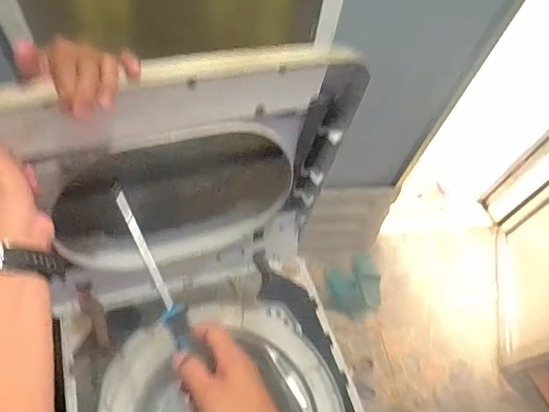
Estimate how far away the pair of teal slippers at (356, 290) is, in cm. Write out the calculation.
Edges: (358, 253), (357, 319)
Physical span ≈ 26.2 cm
Span in the image = √((358 − 357)² + (319 − 253)²) = 66 px
Focal length ≈ 410 px
Distance from the camera = focal length × physical span / span in the image = 410 × 26.2 / 66 = 162.8 cm
